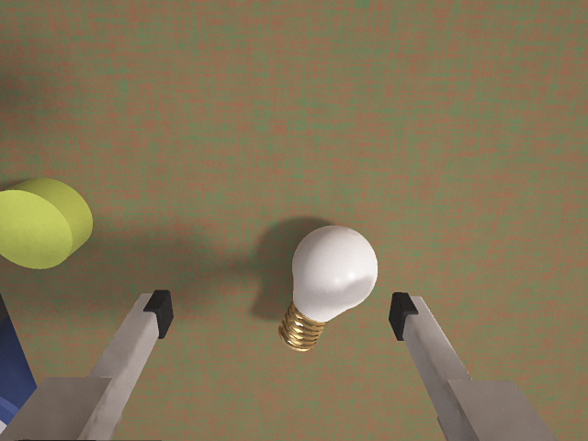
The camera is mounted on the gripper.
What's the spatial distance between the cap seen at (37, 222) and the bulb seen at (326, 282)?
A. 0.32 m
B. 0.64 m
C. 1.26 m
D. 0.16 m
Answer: D.
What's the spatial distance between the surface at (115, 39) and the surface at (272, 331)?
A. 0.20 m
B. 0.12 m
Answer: A.
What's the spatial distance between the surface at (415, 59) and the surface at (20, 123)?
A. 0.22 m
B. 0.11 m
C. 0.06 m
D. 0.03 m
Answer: A.
